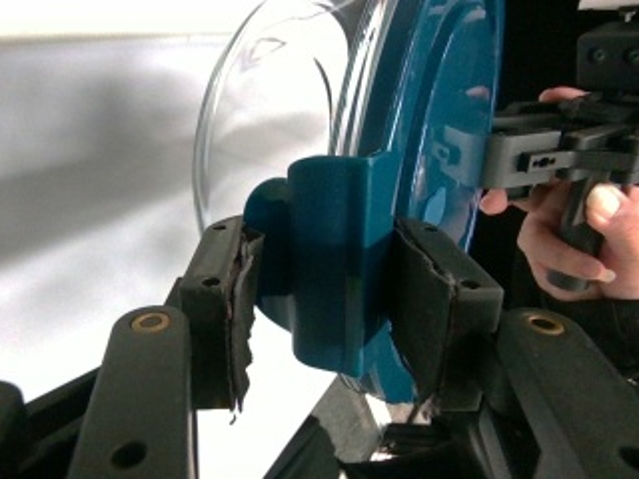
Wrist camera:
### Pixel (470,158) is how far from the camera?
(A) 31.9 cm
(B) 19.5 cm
B

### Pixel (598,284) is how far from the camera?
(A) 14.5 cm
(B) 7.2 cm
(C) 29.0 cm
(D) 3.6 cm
C

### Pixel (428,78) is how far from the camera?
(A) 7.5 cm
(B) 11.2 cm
B

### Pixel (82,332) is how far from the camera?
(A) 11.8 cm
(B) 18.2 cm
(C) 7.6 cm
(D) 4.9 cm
B

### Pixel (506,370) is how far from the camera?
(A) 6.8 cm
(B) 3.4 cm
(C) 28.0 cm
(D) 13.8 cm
A

